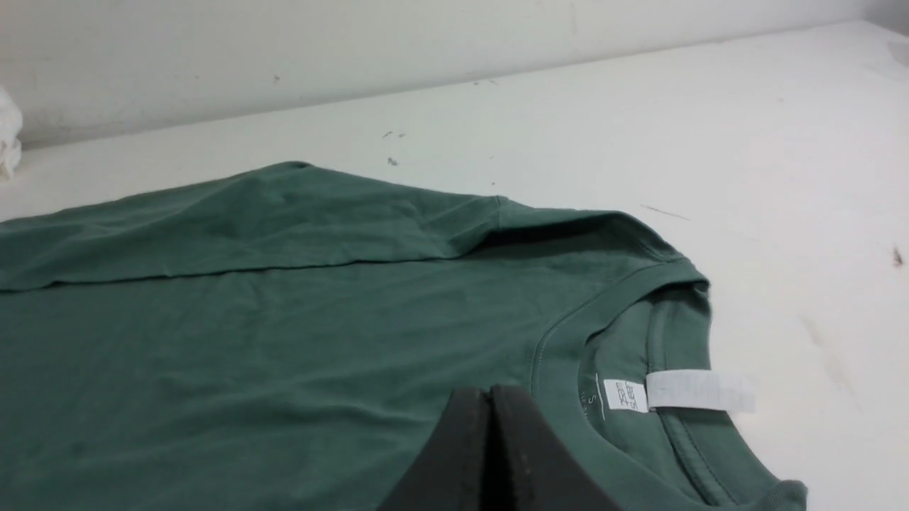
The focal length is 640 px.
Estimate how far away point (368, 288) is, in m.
0.408
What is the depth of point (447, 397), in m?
0.320
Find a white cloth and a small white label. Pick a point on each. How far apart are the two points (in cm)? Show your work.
White cloth: pixel (11, 114), depth ≈ 68.3 cm
Small white label: pixel (626, 396), depth ≈ 30.6 cm
Offset in the image plane ≈ 60.3 cm
Depth offset = 68.3 − 30.6 = 37.7 cm
Straight-line distance = √(offset in the image plane² + depth offset²) = √(60.3² + 37.7²) = 71.1 cm
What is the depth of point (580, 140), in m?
0.559
